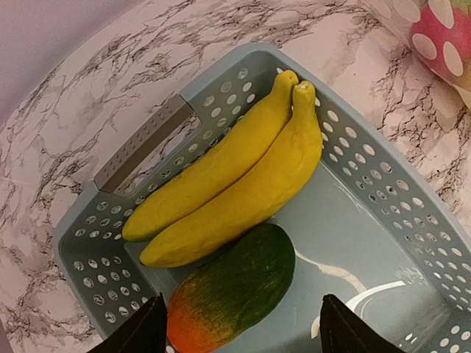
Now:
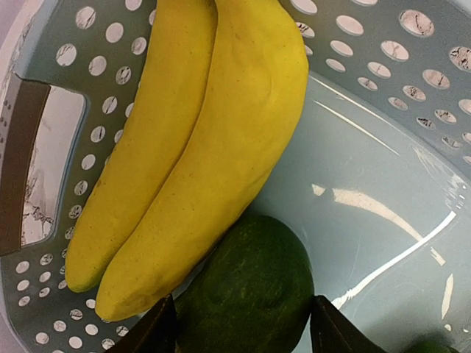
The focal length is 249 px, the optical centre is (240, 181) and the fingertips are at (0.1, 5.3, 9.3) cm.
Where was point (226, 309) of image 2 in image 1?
[241, 264]
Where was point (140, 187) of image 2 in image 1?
[208, 188]
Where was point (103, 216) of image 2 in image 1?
[176, 196]
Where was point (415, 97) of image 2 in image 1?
[367, 182]
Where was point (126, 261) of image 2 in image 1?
[183, 227]
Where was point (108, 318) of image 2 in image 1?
[149, 262]
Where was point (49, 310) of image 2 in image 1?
[87, 250]
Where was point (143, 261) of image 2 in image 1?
[197, 229]
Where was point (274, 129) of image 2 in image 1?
[296, 180]
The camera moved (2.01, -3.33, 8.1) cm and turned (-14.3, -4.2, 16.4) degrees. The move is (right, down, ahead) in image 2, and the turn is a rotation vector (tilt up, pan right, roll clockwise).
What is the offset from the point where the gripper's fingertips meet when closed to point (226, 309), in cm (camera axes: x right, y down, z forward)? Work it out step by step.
Same point in image 1: (241, 264)
Lens distortion: noticeable, but triangulation still works here
Corrected for the turn = (241, 264) rotated by (14.3, 4.2, -16.4) degrees = (272, 194)
Disparity in y = 194 - 309 = -115 px
Pixels from centre = 194 - 181 = 13 px
Depth = (focal length * move down - pixels from centre * move ahead) / disparity = (249 * (-3.33) - 13 * 8.1) / (-115) = (-829.17 - 105.3) / (-115) = -934.47 / (-115) = 8.1 cm
Right of the camera ~ -0.5 cm
Down from the camera ~ 4.6 cm
From the fingertips = (right, down, depth) - fingertips = (-0.5, 4.6, 8.1) - (0.1, 5.3, 9.3) = (-0.6, -0.7, -1.2) cm
Is that point where the fingertips would close? maybe
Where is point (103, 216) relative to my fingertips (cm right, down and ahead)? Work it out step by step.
Same point in image 1: (176, 196)
Lens distortion: too large to triangulate
Depth by eye ~ 10.2 cm
Right of the camera ~ -6.3 cm
Down from the camera ~ 1.6 cm
From the fingertips = (right, down, depth) - fingertips = (-6.3, 1.6, 10.2) - (0.1, 5.3, 9.3) = (-6.4, -3.7, 0.9) cm
Is that point where the fingertips would close? no
